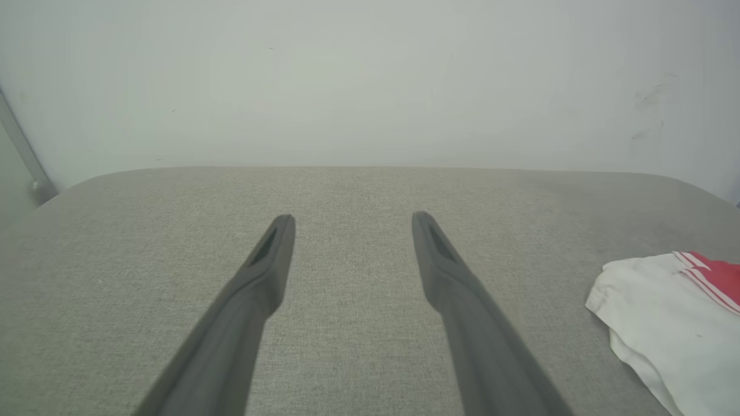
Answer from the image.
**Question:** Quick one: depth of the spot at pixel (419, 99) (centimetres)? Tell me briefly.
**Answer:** 60.7 centimetres or so.

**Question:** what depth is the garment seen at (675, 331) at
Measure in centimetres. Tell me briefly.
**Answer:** Roughly 21.1 centimetres.

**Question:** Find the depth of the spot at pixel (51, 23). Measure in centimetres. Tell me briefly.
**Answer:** Close to 47.4 centimetres.

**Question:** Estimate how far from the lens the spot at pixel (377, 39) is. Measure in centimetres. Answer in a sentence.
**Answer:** I'd say 54.2 centimetres.

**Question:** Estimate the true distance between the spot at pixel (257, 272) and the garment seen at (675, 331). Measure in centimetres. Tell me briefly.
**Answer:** 30.0 centimetres

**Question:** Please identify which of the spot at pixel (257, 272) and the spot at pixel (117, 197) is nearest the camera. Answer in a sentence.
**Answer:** The nearer one is the spot at pixel (257, 272).

